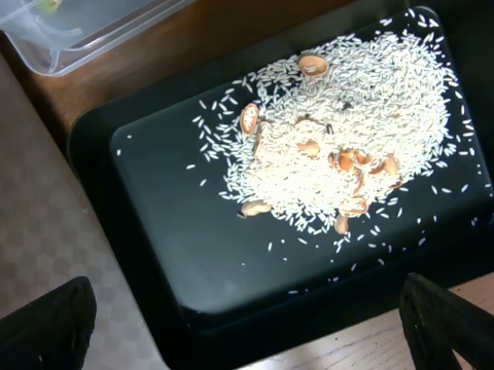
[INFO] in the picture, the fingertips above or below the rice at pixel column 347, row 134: below
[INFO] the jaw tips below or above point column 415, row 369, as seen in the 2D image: above
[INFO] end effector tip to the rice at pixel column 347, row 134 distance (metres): 0.171
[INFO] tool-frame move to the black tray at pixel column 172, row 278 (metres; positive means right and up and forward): [-0.052, -0.096, 0.124]
